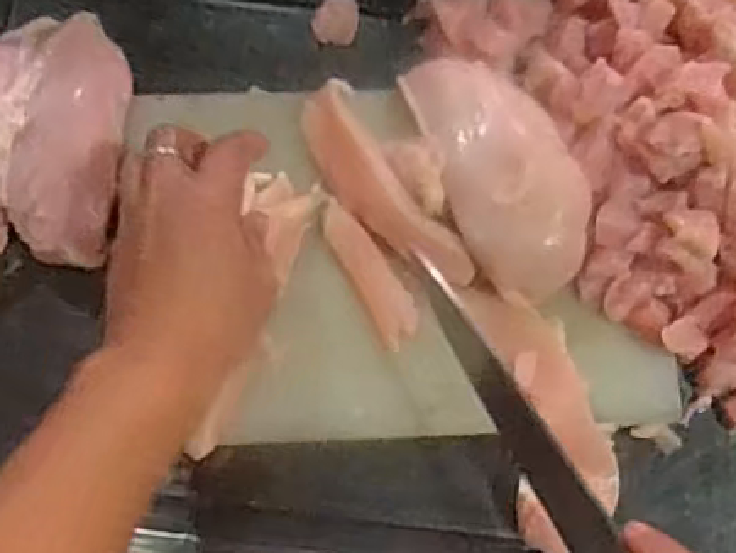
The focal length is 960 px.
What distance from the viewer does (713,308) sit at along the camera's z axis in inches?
19.24

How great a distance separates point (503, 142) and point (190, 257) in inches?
6.94

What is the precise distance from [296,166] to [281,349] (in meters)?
0.106

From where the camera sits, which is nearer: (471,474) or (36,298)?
(471,474)

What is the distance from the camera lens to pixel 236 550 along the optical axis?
51.6 cm

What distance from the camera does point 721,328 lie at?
19.30 inches

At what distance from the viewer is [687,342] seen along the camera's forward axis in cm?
49.1

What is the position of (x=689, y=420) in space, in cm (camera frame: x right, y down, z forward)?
(17.4, 7.8, 50.2)

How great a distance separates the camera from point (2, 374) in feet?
1.820

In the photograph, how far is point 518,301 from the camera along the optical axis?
0.502m

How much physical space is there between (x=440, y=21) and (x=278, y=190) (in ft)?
0.439

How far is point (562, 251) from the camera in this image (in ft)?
1.634

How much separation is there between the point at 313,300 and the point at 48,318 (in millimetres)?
160

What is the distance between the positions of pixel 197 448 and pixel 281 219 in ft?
0.417

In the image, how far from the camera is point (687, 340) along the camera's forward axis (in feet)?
1.611

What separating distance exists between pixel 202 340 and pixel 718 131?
0.884 feet

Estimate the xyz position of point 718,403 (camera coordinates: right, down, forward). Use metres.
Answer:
(0.190, 0.068, 0.501)

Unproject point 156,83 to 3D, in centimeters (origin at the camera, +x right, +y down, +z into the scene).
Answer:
(-12.9, -11.8, 61.2)

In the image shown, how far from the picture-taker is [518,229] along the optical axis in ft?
1.610

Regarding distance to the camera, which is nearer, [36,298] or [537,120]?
[537,120]

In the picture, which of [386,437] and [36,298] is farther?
[36,298]
